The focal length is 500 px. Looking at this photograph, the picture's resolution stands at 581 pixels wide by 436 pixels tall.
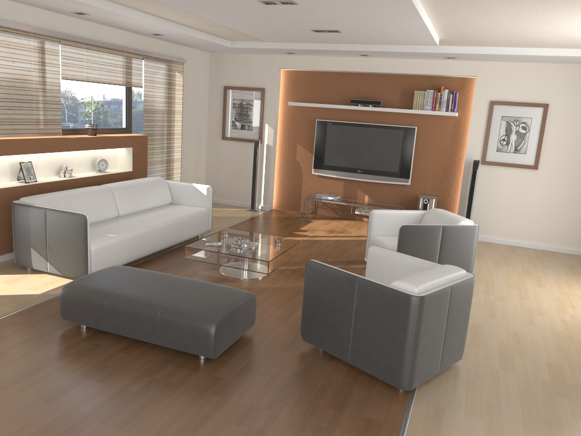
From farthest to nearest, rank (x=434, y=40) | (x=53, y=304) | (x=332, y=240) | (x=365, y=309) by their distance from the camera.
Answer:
(x=332, y=240)
(x=434, y=40)
(x=53, y=304)
(x=365, y=309)

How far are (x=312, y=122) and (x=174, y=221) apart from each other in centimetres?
341

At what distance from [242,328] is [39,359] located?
1.32m

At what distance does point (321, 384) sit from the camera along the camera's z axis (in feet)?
10.4

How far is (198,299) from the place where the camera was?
3.48m

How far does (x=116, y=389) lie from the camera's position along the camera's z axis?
295 centimetres

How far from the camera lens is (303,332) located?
3.62 metres

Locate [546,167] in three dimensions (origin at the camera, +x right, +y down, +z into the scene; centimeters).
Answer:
(351, -69, 689)

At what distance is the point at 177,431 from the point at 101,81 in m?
4.77

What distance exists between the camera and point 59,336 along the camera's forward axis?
11.6 feet

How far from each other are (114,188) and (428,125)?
4.61 meters

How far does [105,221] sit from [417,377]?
3.72 meters

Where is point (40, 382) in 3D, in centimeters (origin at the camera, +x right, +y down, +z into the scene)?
(-147, 97, 297)

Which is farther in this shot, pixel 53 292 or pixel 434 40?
pixel 434 40

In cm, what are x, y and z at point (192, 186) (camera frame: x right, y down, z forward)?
(-127, -41, 647)

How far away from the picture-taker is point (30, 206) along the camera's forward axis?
181 inches

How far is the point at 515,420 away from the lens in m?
2.92

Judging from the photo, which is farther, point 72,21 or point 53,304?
point 72,21

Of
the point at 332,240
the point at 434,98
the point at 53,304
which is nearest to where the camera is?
the point at 53,304

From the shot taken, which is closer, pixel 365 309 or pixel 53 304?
pixel 365 309

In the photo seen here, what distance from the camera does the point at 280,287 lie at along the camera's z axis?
15.9ft

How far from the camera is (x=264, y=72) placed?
26.6 feet

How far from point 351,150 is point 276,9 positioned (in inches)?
151
